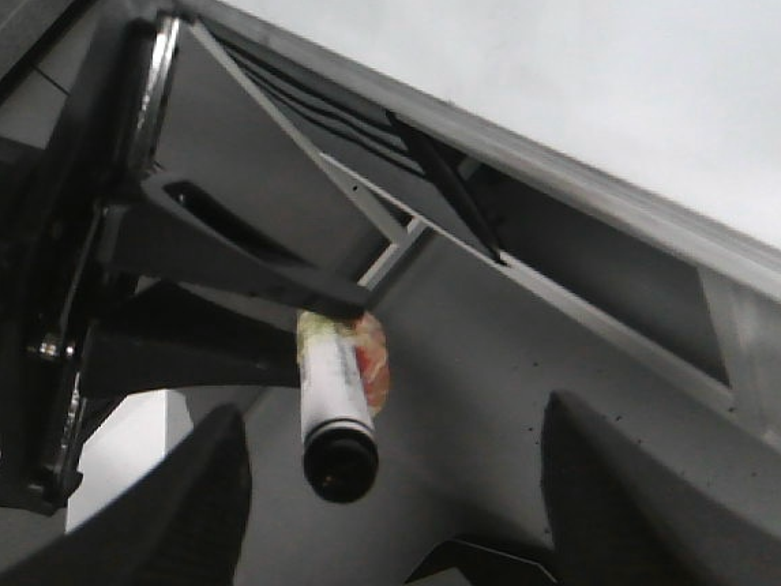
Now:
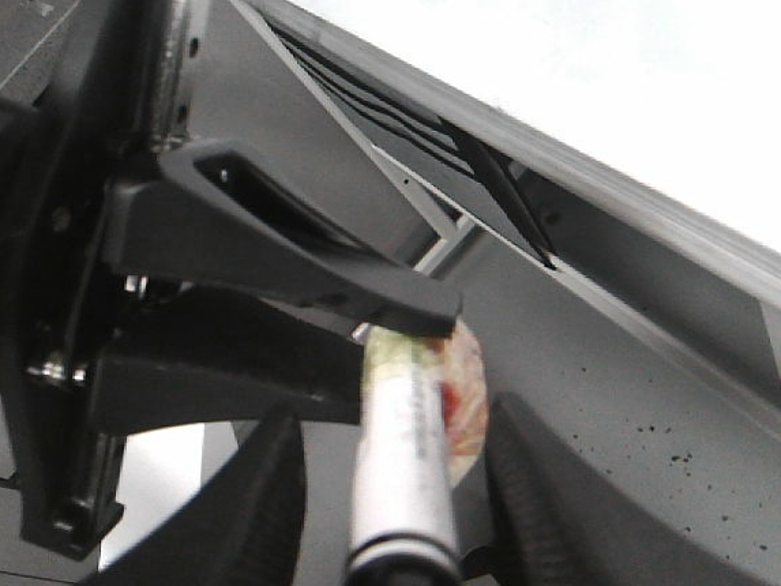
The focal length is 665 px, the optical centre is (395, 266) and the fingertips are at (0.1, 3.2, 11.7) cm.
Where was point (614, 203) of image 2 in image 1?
[563, 185]
